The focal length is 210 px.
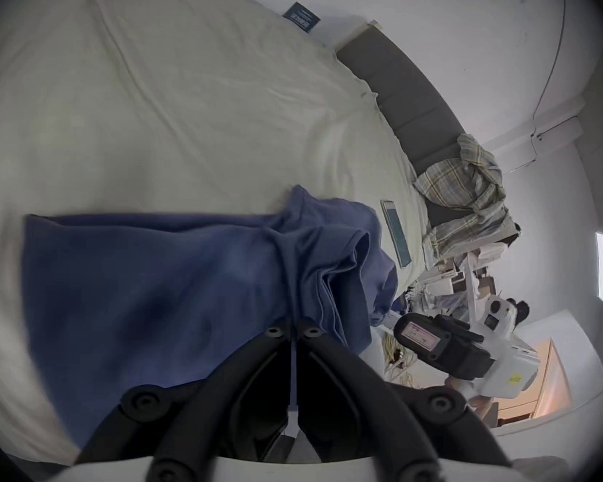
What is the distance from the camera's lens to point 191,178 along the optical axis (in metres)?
0.158

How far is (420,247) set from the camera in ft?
1.828

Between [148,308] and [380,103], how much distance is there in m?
0.959

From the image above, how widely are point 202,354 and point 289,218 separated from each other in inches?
6.01

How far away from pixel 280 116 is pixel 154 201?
0.734ft

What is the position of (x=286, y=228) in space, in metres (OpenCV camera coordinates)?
(-0.016, -0.013, 0.212)

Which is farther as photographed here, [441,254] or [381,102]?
[381,102]

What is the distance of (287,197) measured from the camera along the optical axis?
9.29 inches

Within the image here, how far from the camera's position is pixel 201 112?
17.6 centimetres

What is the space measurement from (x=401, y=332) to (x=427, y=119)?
0.772m

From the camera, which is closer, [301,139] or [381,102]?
[301,139]

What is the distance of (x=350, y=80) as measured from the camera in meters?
0.638

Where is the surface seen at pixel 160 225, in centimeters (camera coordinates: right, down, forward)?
(-10.6, -1.0, 13.2)

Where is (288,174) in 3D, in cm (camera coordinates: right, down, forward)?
(-1.5, -8.2, 24.8)

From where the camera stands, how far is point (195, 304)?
13.2 cm

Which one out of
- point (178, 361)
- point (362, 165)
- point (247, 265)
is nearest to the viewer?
point (178, 361)

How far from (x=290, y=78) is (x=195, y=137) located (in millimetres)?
290

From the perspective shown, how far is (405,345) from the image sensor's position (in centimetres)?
18.2

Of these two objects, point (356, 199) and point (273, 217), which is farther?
point (356, 199)

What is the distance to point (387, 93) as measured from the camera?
0.675 meters

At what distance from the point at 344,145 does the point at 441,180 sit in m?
0.433

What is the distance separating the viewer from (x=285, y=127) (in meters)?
0.271

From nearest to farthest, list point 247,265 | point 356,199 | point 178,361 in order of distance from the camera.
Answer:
point 178,361, point 247,265, point 356,199
